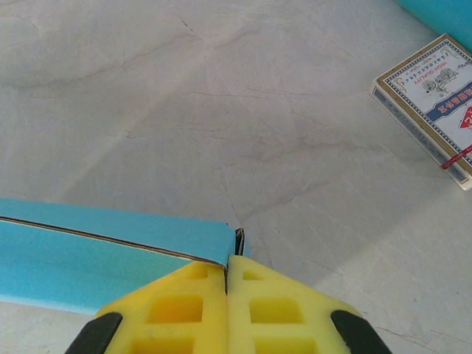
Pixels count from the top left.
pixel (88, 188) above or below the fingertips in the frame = above
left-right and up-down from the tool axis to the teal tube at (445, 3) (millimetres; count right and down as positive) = 149, -61
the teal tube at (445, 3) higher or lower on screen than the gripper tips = higher
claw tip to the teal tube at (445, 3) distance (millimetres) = 239
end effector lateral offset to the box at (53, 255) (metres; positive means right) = -0.050
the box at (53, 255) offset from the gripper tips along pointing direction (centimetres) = 0.6
